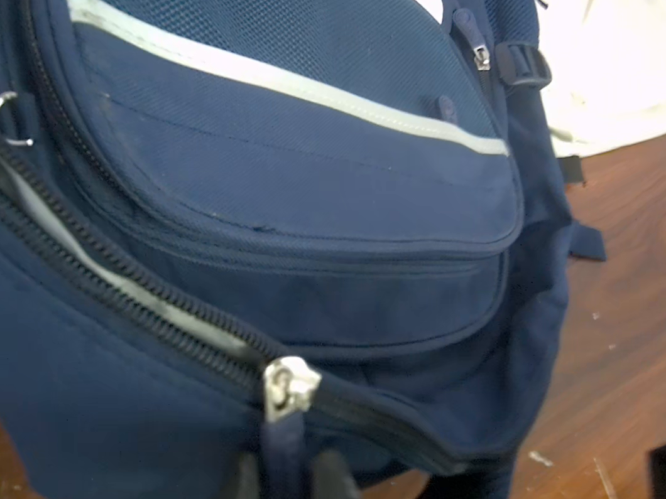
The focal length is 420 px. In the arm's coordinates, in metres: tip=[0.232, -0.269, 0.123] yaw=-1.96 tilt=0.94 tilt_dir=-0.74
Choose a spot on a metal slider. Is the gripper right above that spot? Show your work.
Metal slider: pixel (288, 385)
Spot straight below the gripper: (277, 435)
Gap right in the picture ≈ -0.003 m
Gap up in the picture ≈ 0.010 m
Picture right, in the arm's axes = (cos(yaw), sin(yaw)) = (cos(-1.96), sin(-1.96)) = (-0.379, -0.925)
Picture up, in the arm's axes = (-sin(yaw), cos(yaw)) = (0.925, -0.379)
Move = gap right · picture right + gap up · picture up = -0.003 · (-0.379, -0.925) + 0.010 · (0.925, -0.379) = (0.010, -0.001) m
Target = tip + move = (0.232, -0.269) + (0.010, -0.001) = (0.242, -0.270) m
Distance to move = √(0.010² + (-0.001)²) = 0.010 m
Lined up (within 0.02 m)? 0.010 < 0.02, so yes
